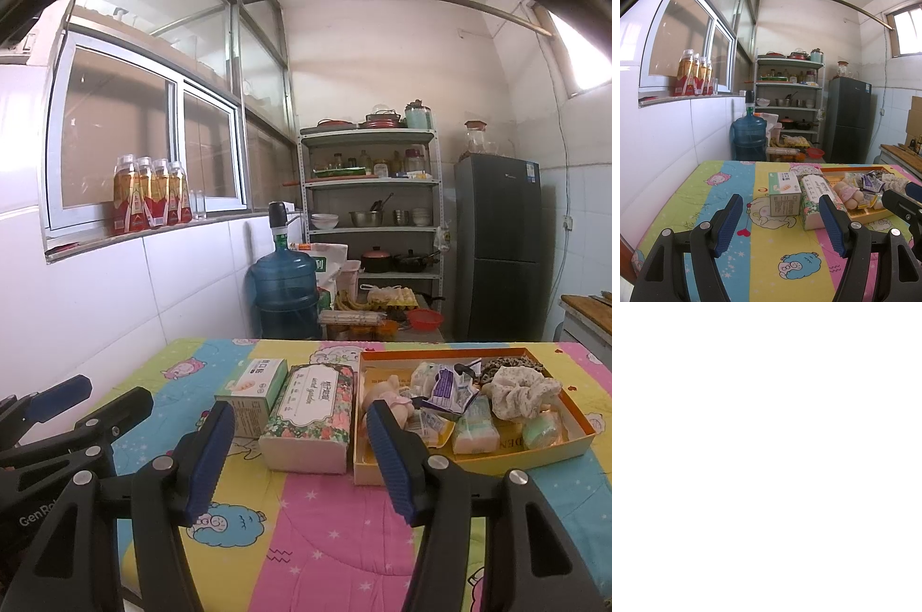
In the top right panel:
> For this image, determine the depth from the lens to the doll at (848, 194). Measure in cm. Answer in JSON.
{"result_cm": 28.5}
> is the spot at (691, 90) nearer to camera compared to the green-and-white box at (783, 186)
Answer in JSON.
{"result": false}
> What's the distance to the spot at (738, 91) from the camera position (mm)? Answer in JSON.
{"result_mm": 1672}
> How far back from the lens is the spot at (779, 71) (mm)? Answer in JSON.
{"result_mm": 2111}
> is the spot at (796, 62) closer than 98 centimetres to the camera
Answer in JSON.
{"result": false}
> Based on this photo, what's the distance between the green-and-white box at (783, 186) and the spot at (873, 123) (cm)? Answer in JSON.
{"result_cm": 233.8}
